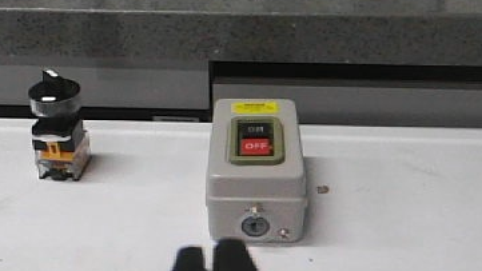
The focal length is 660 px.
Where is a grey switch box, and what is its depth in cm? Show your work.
Location: (255, 168)
Edge pixels: (207, 170), (303, 170)
Apparent size = 303 - 207 = 96 px
True size: about 5.6 cm
Depth = focal length * true size / apparent size = 660 * 5.6 / 96 = 38.5 cm
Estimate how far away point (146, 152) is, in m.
0.499
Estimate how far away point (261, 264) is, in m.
0.386
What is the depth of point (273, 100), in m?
0.456
